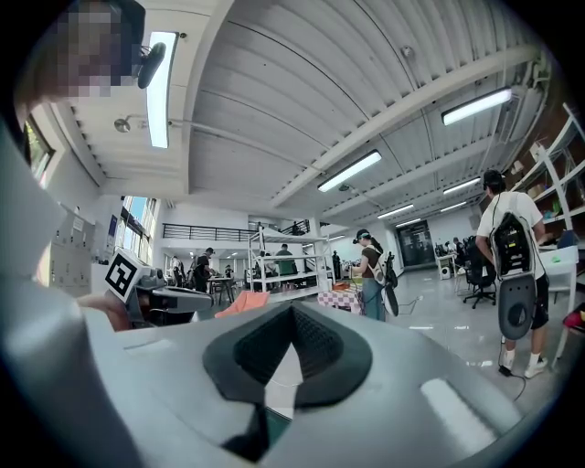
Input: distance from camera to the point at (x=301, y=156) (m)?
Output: 2.058 m
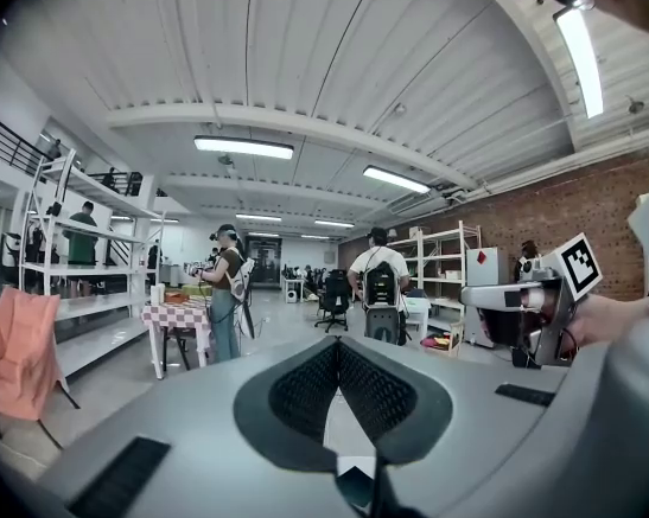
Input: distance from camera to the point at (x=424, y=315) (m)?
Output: 1.855 m
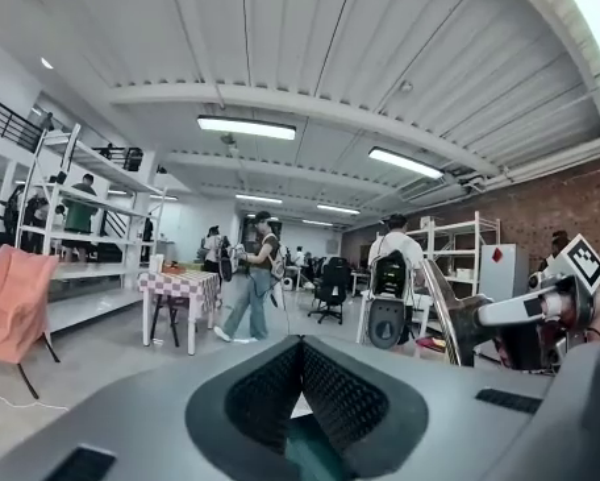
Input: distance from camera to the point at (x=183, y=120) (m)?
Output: 2.454 m
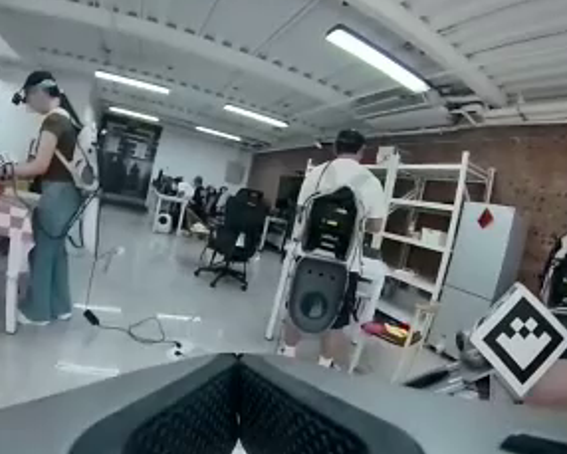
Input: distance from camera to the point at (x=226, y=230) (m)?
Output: 3.345 m
